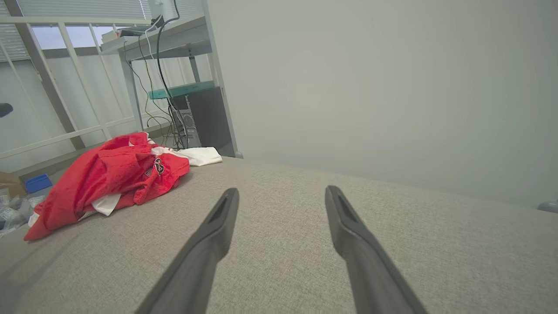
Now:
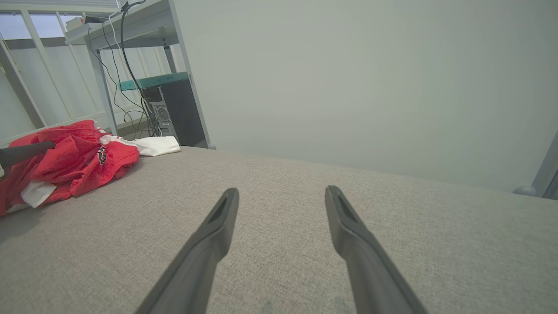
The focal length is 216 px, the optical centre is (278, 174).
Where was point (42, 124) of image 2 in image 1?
[72, 129]
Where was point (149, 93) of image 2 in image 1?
[176, 101]
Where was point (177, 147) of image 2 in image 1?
[219, 158]
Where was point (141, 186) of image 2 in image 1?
[199, 196]
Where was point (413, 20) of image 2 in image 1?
[445, 43]
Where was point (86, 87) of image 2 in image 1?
[114, 94]
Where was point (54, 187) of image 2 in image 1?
[119, 195]
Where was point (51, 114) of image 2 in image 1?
[81, 119]
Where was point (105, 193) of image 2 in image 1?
[167, 201]
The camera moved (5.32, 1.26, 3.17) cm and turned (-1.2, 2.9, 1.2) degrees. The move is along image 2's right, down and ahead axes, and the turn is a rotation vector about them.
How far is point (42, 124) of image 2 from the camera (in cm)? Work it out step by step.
Same point in image 1: (72, 129)
Lens distortion: too large to triangulate
Depth by eye ≈ 163.4 cm
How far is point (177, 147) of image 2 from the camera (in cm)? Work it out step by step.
Same point in image 1: (219, 158)
Lens distortion: small
With the camera's turn undone = (219, 158) rotated by (1.2, -2.9, -1.2) degrees = (207, 155)
Disparity in x = 207 - 177 = 30 px
Pixels from centre = 207 - 278 = -71 px
Depth = (focal length × move right - pixels from centre × move ahead) / disparity = (216 × 5.32 - (-71) × 3.17) / 30 = (1149.12 - (-225.07)) / 30 = 1374.19 / 30 = 45.8 cm
